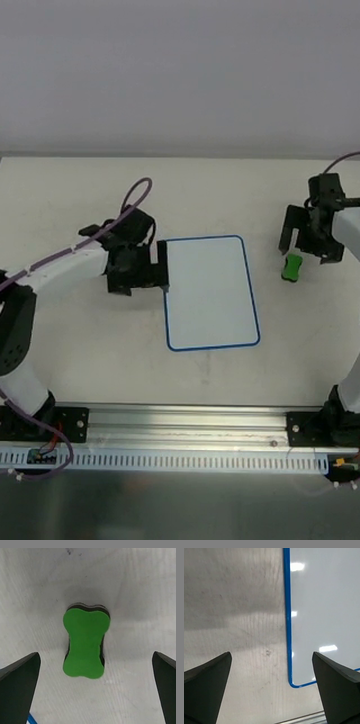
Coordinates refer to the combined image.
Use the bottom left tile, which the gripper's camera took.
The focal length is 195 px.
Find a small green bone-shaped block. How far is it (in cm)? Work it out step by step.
Location: (85, 643)
Endpoints: (82, 676), (87, 606)
Size in the image = √((87 - 82)² + (676 - 606)²) = 70 px
True size ≈ 7.3 cm
Depth = focal length · true size / size in the image = 195 · 7.3 / 70 = 20.3 cm
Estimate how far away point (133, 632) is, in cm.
20.1
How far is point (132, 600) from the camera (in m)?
0.187
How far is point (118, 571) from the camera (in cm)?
17.6
